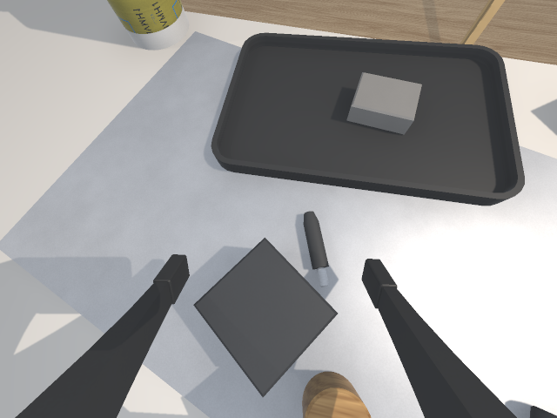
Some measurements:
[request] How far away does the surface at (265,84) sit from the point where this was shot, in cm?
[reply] Approximately 19.4 centimetres.
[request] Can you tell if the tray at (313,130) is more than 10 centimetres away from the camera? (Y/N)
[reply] Y.
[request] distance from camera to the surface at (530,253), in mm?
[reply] Approximately 139 millimetres.
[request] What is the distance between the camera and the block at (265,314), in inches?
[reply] Approximately 4.0 inches.
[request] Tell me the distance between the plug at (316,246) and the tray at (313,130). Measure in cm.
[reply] Approximately 9.0 centimetres.
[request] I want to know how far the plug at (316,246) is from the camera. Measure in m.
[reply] Approximately 0.139 metres.
